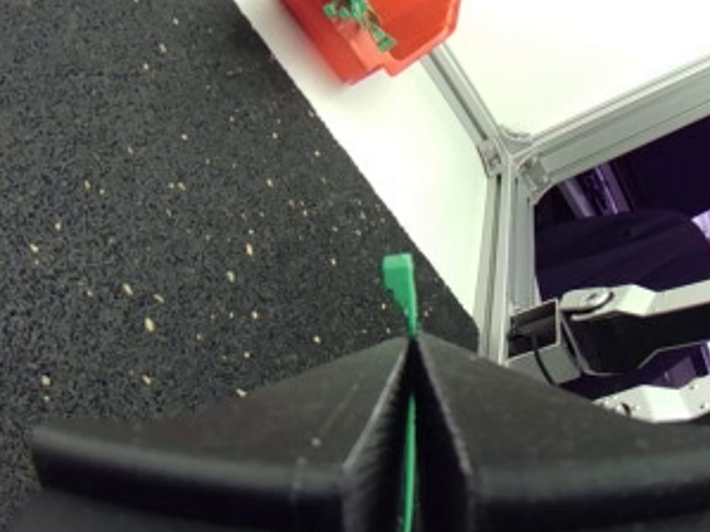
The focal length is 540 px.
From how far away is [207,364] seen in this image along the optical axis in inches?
10.65

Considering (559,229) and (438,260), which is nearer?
(438,260)

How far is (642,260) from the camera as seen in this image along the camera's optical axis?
99.6 cm

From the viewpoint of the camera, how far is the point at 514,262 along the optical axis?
25.02 inches

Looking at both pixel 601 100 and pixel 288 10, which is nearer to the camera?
pixel 288 10

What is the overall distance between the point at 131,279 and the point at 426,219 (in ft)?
1.198

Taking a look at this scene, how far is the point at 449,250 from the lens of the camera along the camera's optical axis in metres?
0.578

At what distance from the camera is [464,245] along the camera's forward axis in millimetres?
617

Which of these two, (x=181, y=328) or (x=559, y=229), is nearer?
(x=181, y=328)

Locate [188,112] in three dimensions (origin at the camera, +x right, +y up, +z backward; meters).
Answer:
(-0.105, 0.093, -0.316)

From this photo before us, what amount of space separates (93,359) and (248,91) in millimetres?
230

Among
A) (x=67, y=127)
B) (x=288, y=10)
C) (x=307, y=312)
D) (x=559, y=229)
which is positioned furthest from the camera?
(x=559, y=229)

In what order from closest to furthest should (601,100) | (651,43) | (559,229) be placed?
1. (651,43)
2. (601,100)
3. (559,229)

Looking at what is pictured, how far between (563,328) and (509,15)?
46.9 cm

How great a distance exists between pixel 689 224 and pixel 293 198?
0.914 meters

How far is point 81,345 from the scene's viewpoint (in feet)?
0.709

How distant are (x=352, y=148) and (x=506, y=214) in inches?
11.51

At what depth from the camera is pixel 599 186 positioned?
5.989ft

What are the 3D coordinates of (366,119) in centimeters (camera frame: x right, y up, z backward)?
(1.1, 14.8, -53.2)

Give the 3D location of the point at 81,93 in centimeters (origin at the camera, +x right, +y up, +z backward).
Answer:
(-14.8, 8.7, -25.1)

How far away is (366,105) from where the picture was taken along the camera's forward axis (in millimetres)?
539

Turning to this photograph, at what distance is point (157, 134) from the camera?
290mm

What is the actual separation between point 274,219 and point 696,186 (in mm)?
1944
